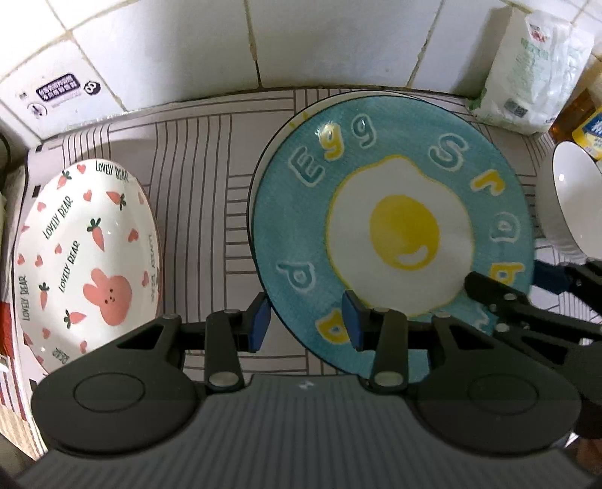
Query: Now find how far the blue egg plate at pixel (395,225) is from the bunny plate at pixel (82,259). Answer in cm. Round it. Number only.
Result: 25
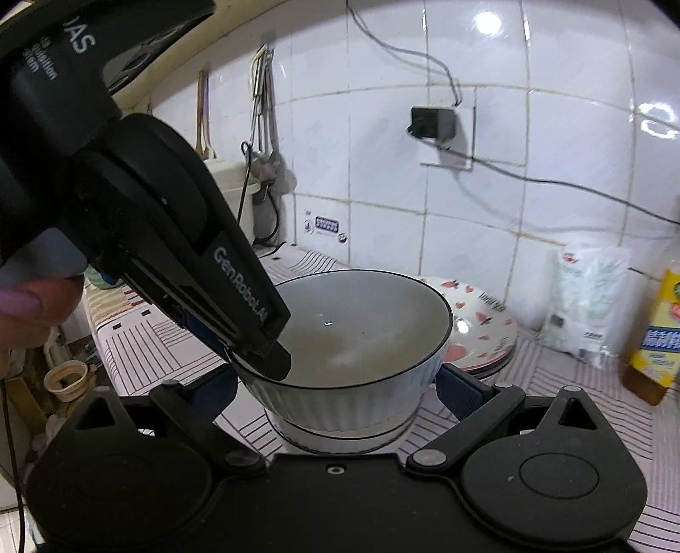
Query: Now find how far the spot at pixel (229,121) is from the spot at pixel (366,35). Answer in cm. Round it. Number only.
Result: 43
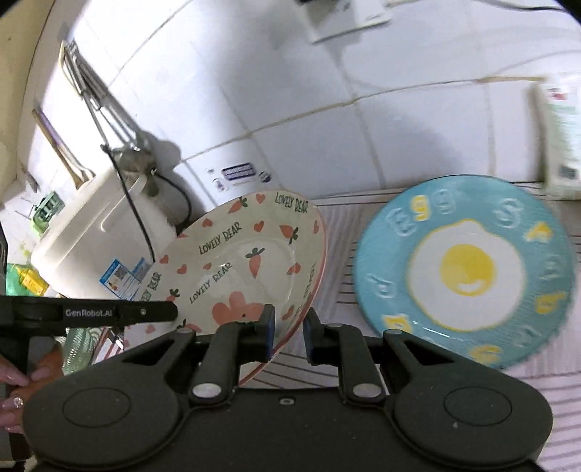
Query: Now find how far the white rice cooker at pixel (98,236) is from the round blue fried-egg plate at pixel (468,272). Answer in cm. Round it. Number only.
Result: 44
